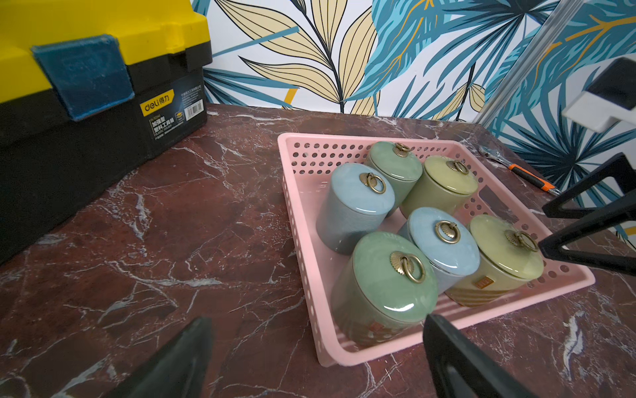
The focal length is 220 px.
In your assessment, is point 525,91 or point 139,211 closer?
point 139,211

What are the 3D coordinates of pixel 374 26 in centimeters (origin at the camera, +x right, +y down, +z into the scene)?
(12.5, -35.4, 49.0)

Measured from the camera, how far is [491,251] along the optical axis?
0.783 ft

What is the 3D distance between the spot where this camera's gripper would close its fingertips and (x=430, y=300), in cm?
13.3

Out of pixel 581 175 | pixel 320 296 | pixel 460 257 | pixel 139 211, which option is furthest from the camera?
pixel 581 175

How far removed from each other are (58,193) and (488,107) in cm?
102.5

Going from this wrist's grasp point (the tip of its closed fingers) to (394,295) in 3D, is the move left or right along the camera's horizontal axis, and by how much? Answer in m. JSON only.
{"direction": "right", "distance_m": 0.061}

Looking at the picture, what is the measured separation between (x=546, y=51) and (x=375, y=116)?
51.8 cm

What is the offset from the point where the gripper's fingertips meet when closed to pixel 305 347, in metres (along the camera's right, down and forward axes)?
(-0.012, 0.090, 0.128)

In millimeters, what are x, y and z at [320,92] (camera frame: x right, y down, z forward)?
(7, -245, 551)

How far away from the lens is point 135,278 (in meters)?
0.228

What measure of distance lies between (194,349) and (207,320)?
0.012 meters

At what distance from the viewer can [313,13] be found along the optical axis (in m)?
0.439

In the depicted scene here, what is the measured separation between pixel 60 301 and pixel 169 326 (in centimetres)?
9.9

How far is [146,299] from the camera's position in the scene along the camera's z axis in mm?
219

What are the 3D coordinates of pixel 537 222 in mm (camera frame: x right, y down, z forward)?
(304, 31, 307)

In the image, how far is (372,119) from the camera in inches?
23.08

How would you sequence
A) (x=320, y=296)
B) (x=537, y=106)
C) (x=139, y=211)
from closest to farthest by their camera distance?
1. (x=320, y=296)
2. (x=139, y=211)
3. (x=537, y=106)

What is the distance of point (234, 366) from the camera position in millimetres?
201

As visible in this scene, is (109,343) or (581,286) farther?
(581,286)

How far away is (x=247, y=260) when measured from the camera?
26.7 cm

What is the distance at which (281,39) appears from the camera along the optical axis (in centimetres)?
45.3

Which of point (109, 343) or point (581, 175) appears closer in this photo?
point (109, 343)

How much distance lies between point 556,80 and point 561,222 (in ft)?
1.297

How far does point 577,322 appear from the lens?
317 millimetres

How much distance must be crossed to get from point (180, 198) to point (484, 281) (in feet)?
1.269

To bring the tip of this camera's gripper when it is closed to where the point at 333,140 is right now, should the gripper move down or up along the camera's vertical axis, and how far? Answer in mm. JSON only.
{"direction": "up", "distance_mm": 129}
